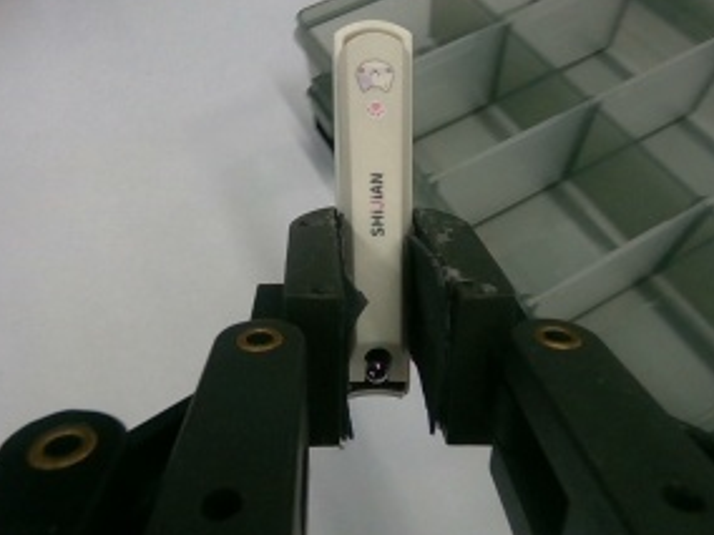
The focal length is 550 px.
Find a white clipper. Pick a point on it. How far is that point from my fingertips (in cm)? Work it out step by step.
Where the fingertips would meet: pixel (379, 300), depth ~ 11.2 cm
White clipper: pixel (370, 43), depth ~ 8.9 cm
Ahead = object depth - fingertip depth = 8.9 - 11.2 = -2.3 cm
Right of the fingertips ~ -0.3 cm
Down from the fingertips ~ -4.3 cm
Distance = sqrt(ahead**2 + right**2 + down**2) = sqrt((-2.3)**2 + (-0.3)**2 + (-4.3)**2) = 4.9 cm
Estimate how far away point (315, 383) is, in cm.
7.6
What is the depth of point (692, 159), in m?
0.209
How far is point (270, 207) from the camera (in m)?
0.220
